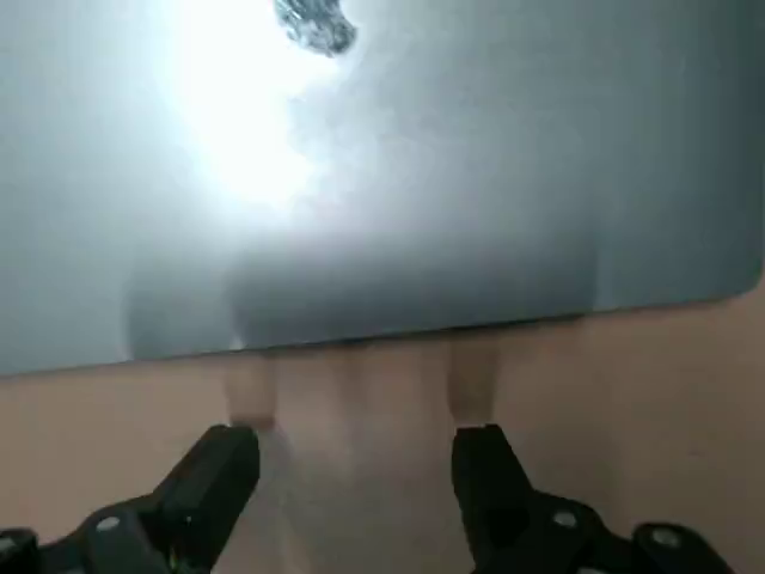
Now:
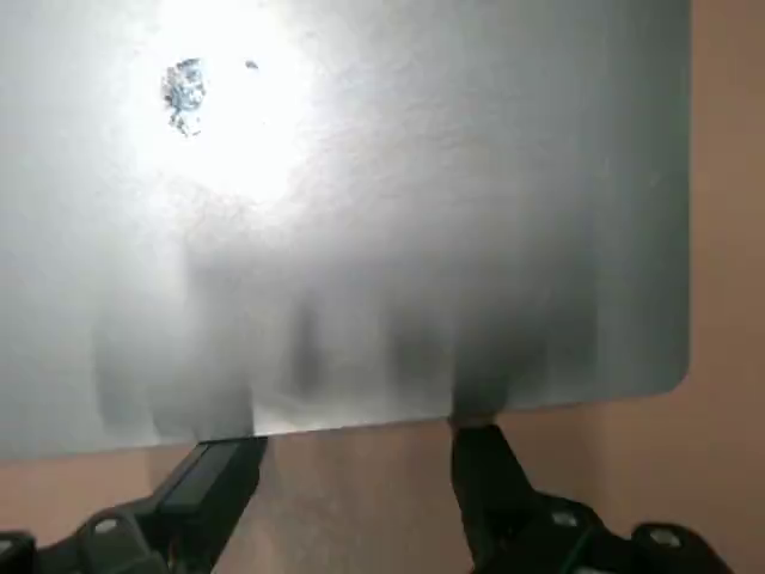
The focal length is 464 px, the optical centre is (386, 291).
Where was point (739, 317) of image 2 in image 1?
out of view
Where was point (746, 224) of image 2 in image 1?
out of view
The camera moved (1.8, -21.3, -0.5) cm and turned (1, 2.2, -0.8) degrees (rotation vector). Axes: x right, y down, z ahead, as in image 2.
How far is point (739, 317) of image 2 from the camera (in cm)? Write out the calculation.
Same point in image 1: out of view, so can't triangulate
Depth by eye: about 16.5 cm
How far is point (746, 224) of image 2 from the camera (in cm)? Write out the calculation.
Same point in image 1: out of view, so can't triangulate
Depth by eye: about 16.2 cm
